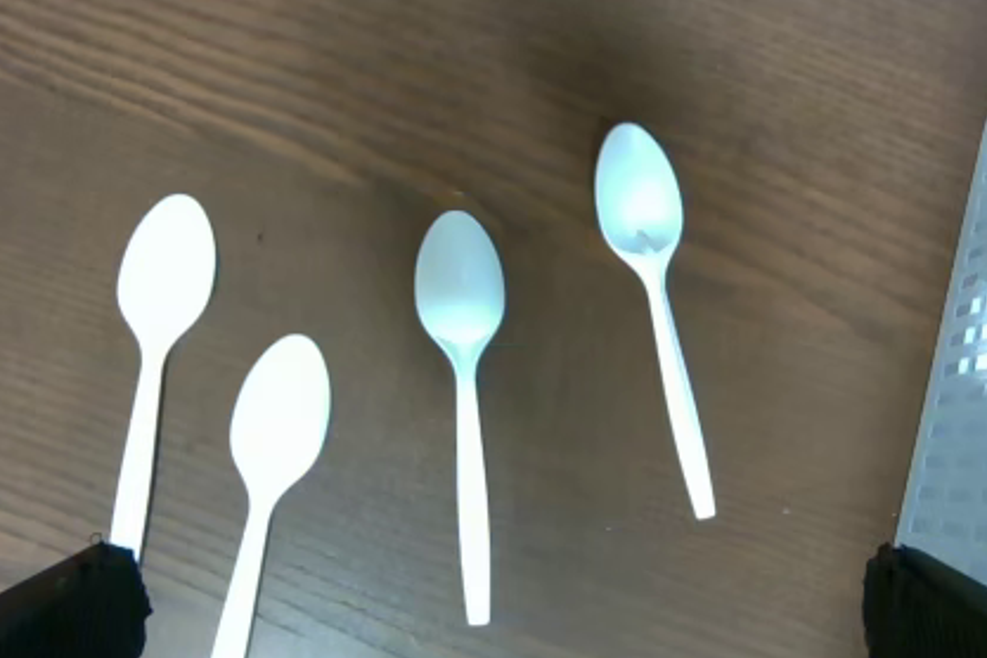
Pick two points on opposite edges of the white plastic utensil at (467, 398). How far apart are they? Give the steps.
Actual size ≈ 17.0 cm
Edges: (452, 211), (487, 624)
Apparent size = sqrt((487 - 452)^2 + (624 - 211)^2) = 414 px
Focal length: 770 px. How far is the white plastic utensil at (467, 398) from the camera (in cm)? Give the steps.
Distance = focal length * actual size / apparent size = 770 * 17.0 / 414 = 31.6 cm
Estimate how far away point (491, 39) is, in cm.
35.0
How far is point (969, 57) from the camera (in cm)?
37.1
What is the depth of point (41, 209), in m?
0.317
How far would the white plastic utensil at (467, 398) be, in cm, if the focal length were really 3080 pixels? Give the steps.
Distance = focal length * actual size / apparent size = 3080 * 17.0 / 414 = 126.5 cm
